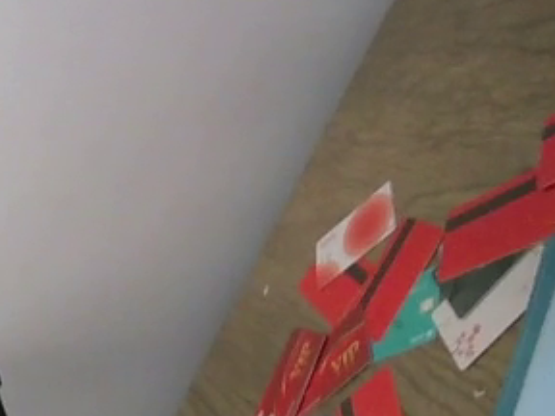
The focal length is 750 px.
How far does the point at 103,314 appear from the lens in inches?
29.71

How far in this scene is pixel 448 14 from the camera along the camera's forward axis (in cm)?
65.2

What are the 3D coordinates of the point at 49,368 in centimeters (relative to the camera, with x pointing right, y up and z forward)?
(-23.5, -16.5, 74.1)

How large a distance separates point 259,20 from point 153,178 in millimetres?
189

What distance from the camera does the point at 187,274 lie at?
783 millimetres

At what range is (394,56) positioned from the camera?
2.293 ft

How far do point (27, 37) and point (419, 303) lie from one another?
440 mm

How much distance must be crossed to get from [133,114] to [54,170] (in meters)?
0.10

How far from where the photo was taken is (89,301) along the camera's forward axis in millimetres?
748

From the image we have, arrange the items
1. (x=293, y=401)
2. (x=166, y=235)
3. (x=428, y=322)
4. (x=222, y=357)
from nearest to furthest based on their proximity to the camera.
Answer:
(x=428, y=322)
(x=293, y=401)
(x=222, y=357)
(x=166, y=235)

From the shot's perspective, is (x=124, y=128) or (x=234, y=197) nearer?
(x=124, y=128)

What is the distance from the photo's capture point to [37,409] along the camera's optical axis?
0.74 meters

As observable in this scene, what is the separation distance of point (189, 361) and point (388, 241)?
0.32 m

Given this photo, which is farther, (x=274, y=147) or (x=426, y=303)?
(x=274, y=147)

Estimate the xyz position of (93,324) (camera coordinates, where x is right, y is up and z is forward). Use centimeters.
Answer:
(-19.0, -12.0, 75.2)

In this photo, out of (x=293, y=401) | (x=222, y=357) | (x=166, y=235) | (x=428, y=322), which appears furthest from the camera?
(x=166, y=235)

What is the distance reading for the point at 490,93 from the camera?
21.40 inches

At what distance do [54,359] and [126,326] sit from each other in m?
0.08

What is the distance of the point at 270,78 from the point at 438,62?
210 millimetres

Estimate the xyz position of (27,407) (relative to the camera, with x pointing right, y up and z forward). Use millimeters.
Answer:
(-258, -206, 737)

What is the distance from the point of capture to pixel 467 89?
1.878ft

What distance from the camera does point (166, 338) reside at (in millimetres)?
782

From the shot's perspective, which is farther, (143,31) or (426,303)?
(143,31)
